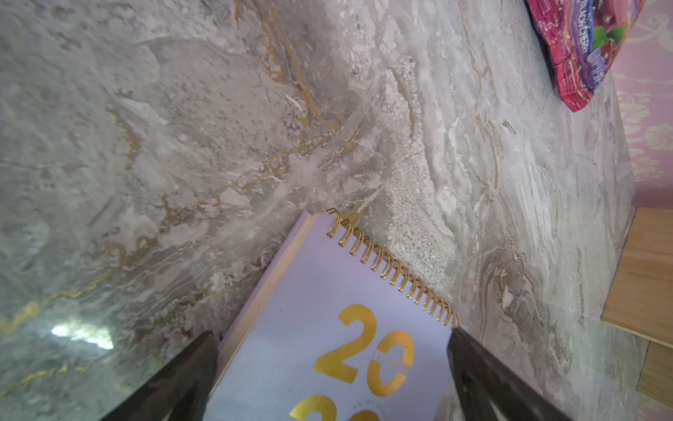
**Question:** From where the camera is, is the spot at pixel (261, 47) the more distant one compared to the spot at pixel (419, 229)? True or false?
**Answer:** False

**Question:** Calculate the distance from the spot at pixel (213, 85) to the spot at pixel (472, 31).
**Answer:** 0.178 m

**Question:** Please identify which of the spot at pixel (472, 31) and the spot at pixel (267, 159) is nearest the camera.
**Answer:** The spot at pixel (267, 159)

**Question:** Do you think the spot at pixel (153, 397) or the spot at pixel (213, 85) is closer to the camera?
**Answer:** The spot at pixel (153, 397)

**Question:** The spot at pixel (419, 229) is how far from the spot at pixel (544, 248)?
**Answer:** 0.193 m

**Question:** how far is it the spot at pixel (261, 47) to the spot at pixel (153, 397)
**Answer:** 0.121 m

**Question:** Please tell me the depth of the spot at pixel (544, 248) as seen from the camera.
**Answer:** 0.251 m

